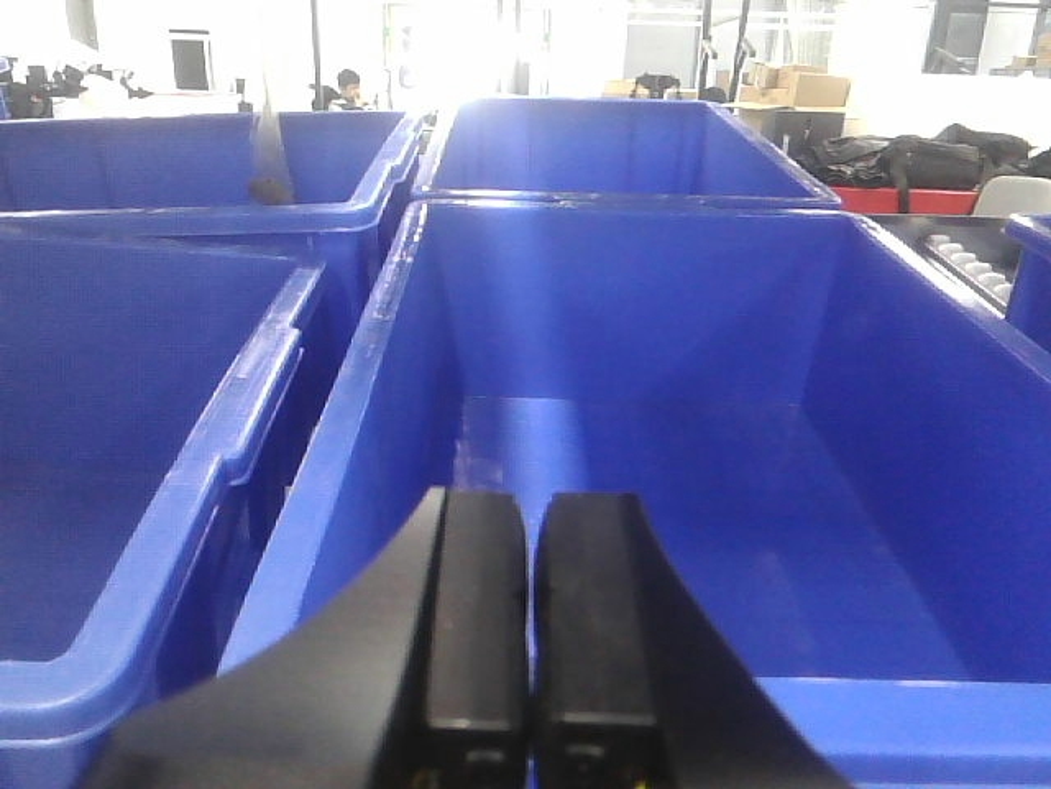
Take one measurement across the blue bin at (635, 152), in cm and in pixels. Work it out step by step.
Real size ≈ 34.0 cm
Edges: (430, 146), (785, 157)
Size in the image = √((785 - 430)² + (157 - 146)²) = 355 px
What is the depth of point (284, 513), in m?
0.281
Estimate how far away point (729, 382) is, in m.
0.677
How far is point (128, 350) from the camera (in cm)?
54.0
